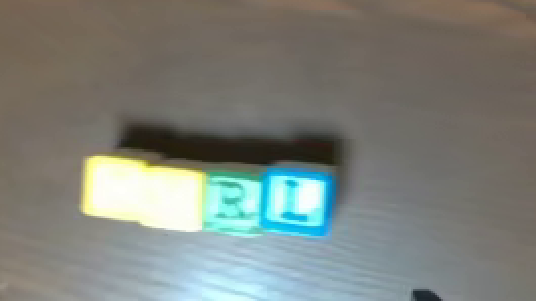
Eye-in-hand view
<question>Width of the blue-edged block at column 296, row 184 please. Measure in cm. Answer in JSON.</question>
<answer>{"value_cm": 3.2}</answer>
